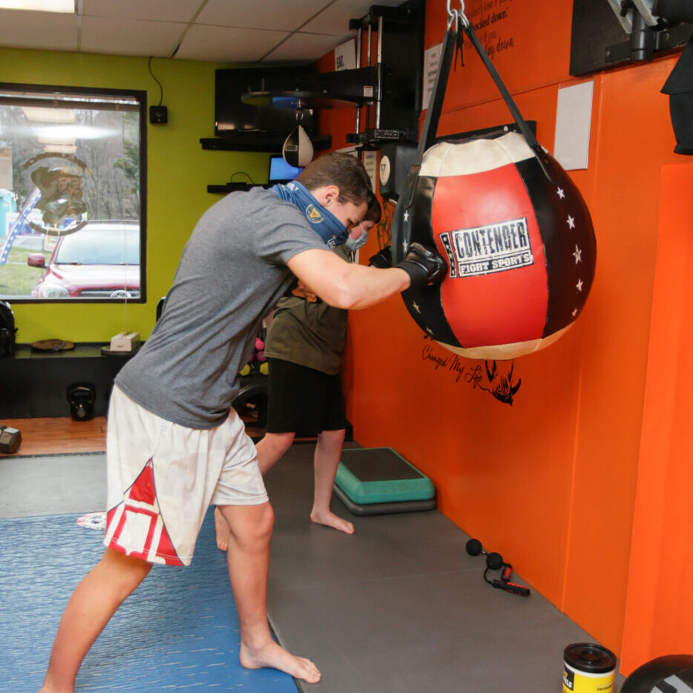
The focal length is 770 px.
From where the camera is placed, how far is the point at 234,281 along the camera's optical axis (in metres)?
1.98

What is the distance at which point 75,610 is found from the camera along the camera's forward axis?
6.54ft

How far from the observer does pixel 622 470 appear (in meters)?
2.39

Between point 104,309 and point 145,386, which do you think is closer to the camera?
point 145,386

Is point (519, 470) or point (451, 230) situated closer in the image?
point (451, 230)

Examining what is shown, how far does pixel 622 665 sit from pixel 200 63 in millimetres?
5080

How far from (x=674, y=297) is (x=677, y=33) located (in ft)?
2.32

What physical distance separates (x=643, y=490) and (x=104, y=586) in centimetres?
150

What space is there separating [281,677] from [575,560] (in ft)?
3.48

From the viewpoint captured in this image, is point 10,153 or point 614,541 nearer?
point 614,541

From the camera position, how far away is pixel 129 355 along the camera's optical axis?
5434mm

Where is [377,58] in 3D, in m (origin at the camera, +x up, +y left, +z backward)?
(1.53, -0.16, -4.08)

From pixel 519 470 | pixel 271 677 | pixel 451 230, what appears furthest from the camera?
pixel 519 470

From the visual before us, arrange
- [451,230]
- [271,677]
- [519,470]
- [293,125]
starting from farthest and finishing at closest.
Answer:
[293,125], [519,470], [271,677], [451,230]

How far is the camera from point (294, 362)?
10.8ft

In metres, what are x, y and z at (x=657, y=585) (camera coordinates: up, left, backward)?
(-0.67, -0.88, -2.17)

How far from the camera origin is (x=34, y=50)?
554 cm

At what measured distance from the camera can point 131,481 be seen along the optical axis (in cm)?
201

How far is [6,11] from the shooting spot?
14.6 feet

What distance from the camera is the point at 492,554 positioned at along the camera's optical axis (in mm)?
2988

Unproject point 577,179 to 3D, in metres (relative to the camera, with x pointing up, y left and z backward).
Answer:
(0.56, -0.77, -2.57)

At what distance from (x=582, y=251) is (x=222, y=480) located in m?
1.13

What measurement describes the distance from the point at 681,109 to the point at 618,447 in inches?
45.2
